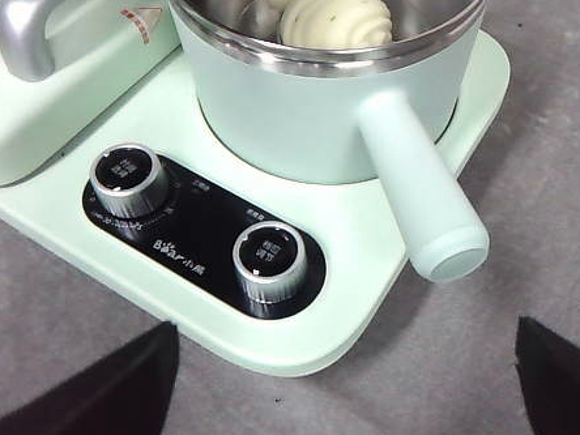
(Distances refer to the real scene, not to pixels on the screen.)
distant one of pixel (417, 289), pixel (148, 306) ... pixel (417, 289)
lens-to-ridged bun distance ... 286 millimeters
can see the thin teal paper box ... no
